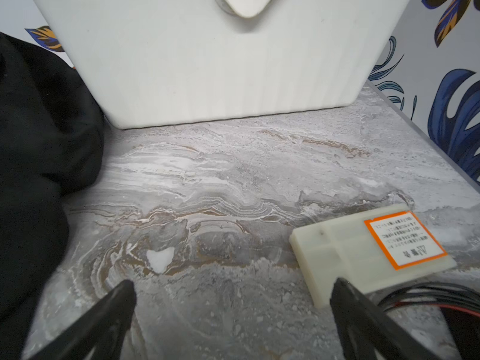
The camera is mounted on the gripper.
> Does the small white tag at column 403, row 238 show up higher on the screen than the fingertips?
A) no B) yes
B)
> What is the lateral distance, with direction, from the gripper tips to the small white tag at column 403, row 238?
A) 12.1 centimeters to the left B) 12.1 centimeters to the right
B)
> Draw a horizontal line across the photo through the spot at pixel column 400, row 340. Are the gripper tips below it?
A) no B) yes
A)
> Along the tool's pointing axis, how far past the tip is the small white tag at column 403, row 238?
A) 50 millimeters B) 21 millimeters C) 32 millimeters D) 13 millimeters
A)
